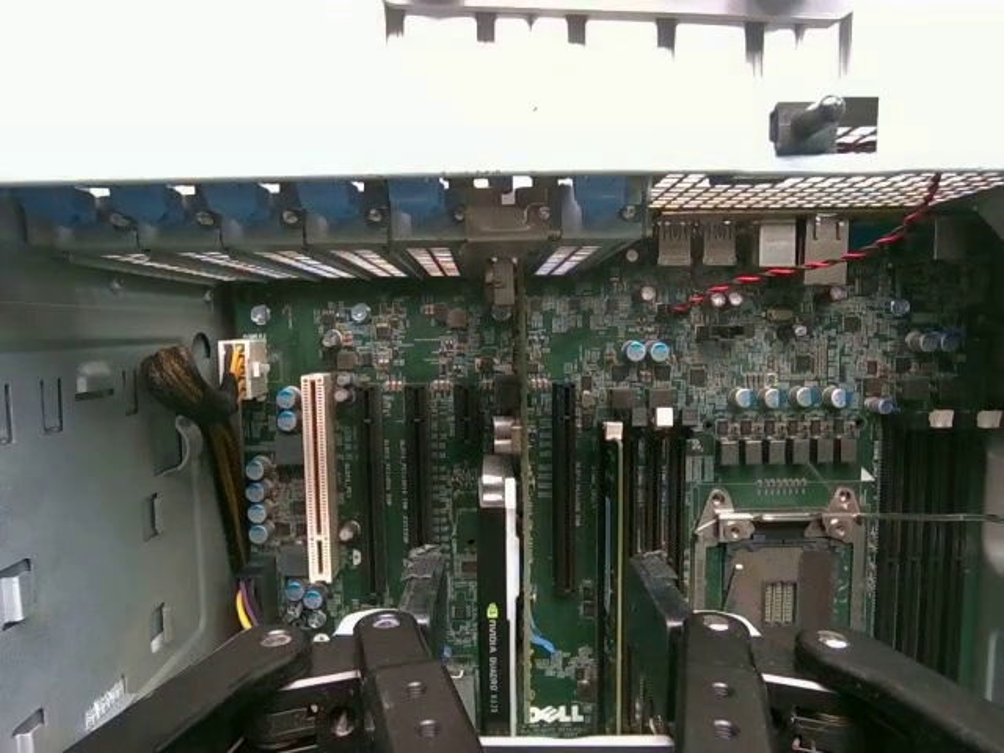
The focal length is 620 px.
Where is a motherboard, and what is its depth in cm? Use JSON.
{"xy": [496, 440], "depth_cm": 20.3}
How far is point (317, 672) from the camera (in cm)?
9.2
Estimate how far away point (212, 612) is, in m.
0.245
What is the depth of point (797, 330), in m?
0.251
